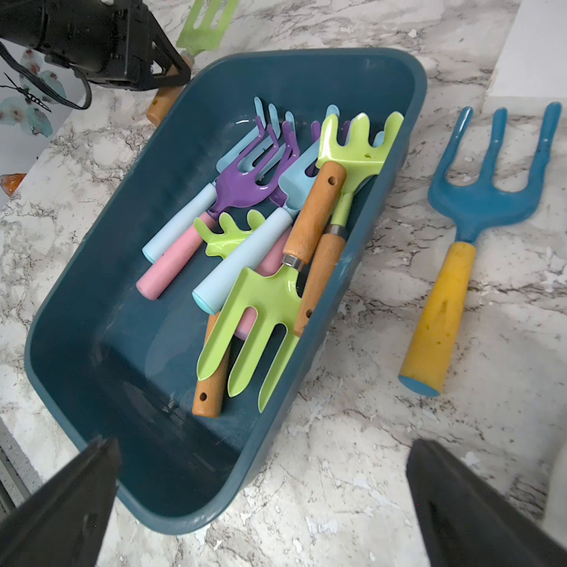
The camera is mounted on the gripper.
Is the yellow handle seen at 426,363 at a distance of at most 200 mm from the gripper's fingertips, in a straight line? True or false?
true

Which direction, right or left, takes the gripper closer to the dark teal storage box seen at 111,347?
left

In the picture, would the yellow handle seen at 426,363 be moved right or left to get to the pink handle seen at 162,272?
left

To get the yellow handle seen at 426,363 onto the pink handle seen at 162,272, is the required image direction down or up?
up

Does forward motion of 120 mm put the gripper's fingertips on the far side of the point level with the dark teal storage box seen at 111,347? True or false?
false

